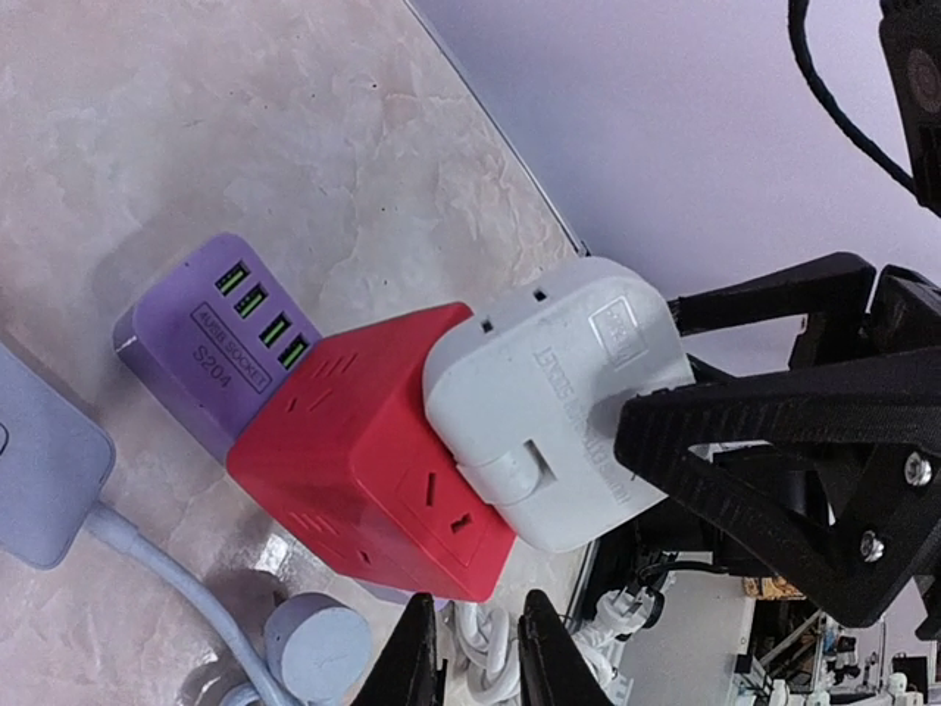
The left/right gap between the gripper fingers and the purple plug measures 77 mm to the left.
In the left-right direction, the red cube socket is displaced from the claw by 27 mm to the left.
In the wrist camera frame, the gripper points at the purple plug by going up.
In the tool frame, the up-or-down offset from the tool line to the red cube socket is 24 mm up.
To be level with the red cube socket, the gripper must still advance 20 mm.
The purple plug lies at roughly 142 mm from the camera.
